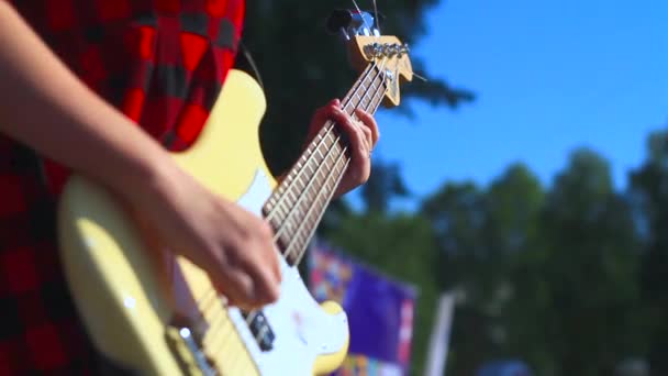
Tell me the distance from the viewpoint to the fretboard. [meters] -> About 3.20 metres
